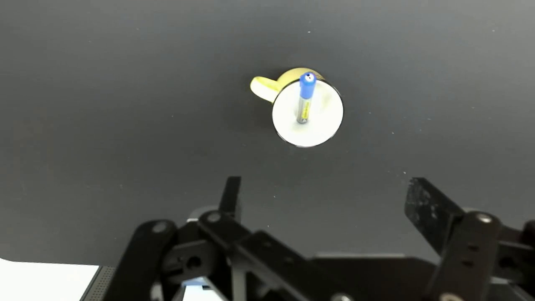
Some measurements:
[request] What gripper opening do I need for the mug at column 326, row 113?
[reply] I'd put it at 85mm.
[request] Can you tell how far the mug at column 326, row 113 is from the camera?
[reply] About 403mm.
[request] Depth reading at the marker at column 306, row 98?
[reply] Somewhere near 389mm.
